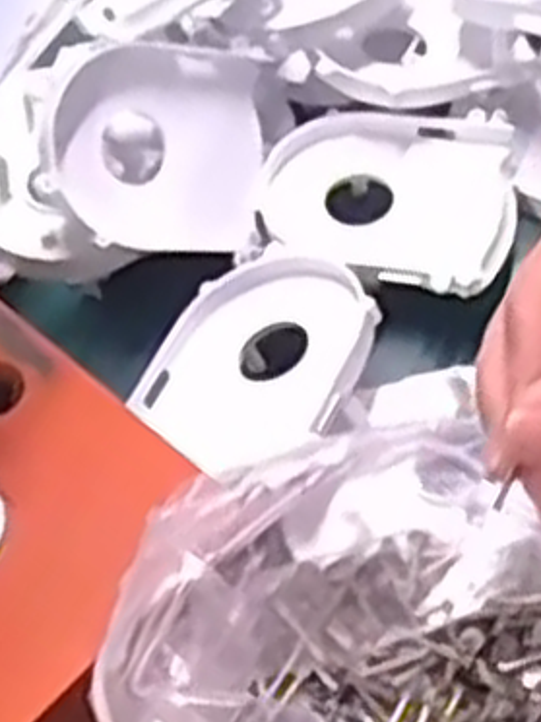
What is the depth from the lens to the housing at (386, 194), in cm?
46.5
